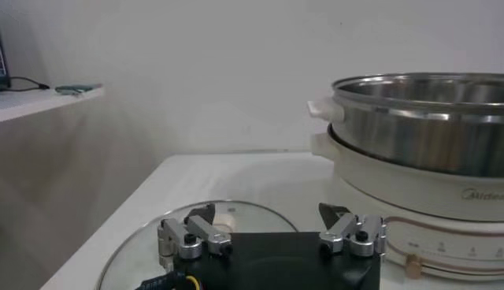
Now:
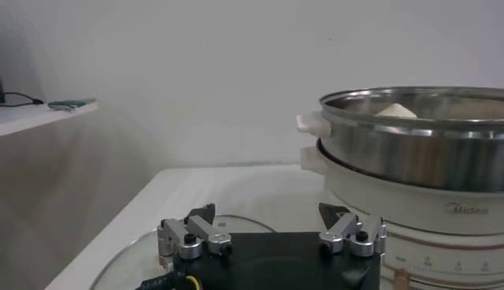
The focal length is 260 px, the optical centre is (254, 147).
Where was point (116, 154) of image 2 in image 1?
[122, 141]
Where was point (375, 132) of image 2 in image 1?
[389, 117]
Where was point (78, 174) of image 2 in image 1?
[85, 160]
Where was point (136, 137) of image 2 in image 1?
[142, 123]
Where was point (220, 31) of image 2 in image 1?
[228, 14]
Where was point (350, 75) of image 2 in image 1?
[360, 61]
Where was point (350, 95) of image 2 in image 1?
[362, 81]
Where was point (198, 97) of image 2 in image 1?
[204, 83]
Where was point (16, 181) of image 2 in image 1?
[25, 167]
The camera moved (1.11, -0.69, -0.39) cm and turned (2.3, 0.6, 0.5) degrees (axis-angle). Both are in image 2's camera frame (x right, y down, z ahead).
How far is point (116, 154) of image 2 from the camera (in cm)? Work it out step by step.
In image 1: (122, 141)
Lens distortion: small
Corrected for the turn = (122, 141) rotated by (-2.3, -0.6, -0.5) degrees = (119, 153)
Parallax in x = 119 − 116 = 3 px, too small to triangulate
Estimated depth ≈ 76.7 cm
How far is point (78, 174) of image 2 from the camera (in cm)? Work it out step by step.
In image 1: (85, 160)
Lens distortion: small
Corrected for the turn = (85, 160) rotated by (-2.3, -0.6, -0.5) degrees = (81, 172)
Parallax in x = 81 − 78 = 3 px, too small to triangulate
Estimated depth ≈ 79.7 cm
